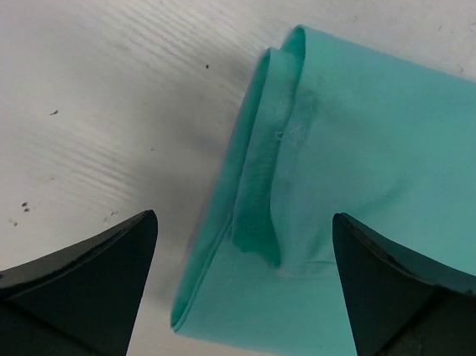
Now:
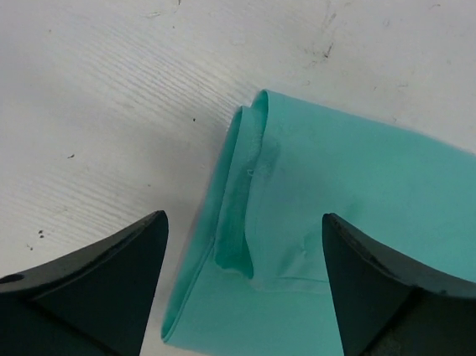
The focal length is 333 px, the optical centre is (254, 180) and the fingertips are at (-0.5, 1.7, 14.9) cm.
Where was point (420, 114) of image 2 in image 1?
out of view
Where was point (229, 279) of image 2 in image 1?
[249, 263]
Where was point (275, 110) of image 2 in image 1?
[314, 54]
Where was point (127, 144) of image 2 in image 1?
[123, 97]
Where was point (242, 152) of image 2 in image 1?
[268, 110]
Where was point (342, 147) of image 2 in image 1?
[395, 104]
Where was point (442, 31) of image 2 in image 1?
out of view
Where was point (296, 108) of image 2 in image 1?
[339, 52]
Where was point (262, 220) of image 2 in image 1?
[291, 194]
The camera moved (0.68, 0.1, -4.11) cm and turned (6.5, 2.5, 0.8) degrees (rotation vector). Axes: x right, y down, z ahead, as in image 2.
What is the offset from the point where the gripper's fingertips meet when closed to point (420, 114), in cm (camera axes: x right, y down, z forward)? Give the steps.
Match in image 1: out of view, so can't triangulate
Depth by eye: about 23.3 cm
Right of the camera: about 11.8 cm
Down from the camera: about -4.7 cm
Offset = (right, down, depth) - fingertips = (11.8, -4.7, 23.3) - (-0.5, 1.7, 14.9) = (12.3, -6.4, 8.4) cm
Would the fingertips close on that exact spot? no
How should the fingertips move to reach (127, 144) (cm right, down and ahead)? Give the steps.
Match in image 1: (123, 97)
Lens distortion: small
With the camera's turn undone = (123, 97) rotated by (-6.5, -2.5, -0.8) degrees = (108, 137)
Shift in x = 108 - 127 = -19 px
Pixels from centre = 108 - 254 = -146 px
Depth = (focal length * move right - pixels from centre * move ahead) / shift = (333 * 0.68 - (-146) * (-4.11)) / (-19) = (226.44 - 600.06) / (-19) = -373.62 / (-19) = 19.7 cm
Right of the camera = (x - centre x) * depth / focal length = (127 - 254) * 19.7 / 333 = -7.5 cm
Down from the camera = (y - centre y) * depth / focal length = (144 - 180) * 19.7 / 333 = -2.1 cm
Offset = (right, down, depth) - fingertips = (-7.5, -2.1, 19.7) - (-0.5, 1.7, 14.9) = (-7.0, -3.8, 4.8) cm
Would the fingertips close on that exact spot? no
